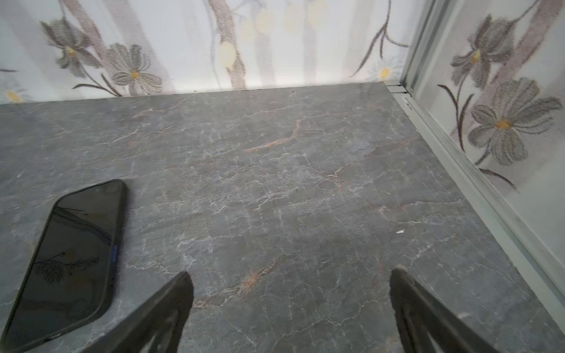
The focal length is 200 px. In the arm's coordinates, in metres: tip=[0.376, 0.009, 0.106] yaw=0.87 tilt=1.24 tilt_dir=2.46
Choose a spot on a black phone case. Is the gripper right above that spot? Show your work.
Black phone case: pixel (116, 241)
Going straight down, the gripper lands at: (295, 322)
Error right in the image ≈ -0.188 m
Error up in the image ≈ 0.068 m
Image right, in the arm's axes = (cos(yaw), sin(yaw)) = (cos(0.87), sin(0.87)) = (0.645, 0.764)
Image up, in the arm's axes = (-sin(yaw), cos(yaw)) = (-0.764, 0.645)
Move = error right × image right + error up × image up = -0.188 × (0.645, 0.764) + 0.068 × (-0.764, 0.645) = (-0.173, -0.100) m
Goal = tip + move = (0.376, 0.009) + (-0.173, -0.100) = (0.203, -0.091) m
Distance to move = √((-0.173)² + (-0.100)²) = 0.200 m
Lined up (within 0.02 m)? 0.200 ≥ 0.02, so no
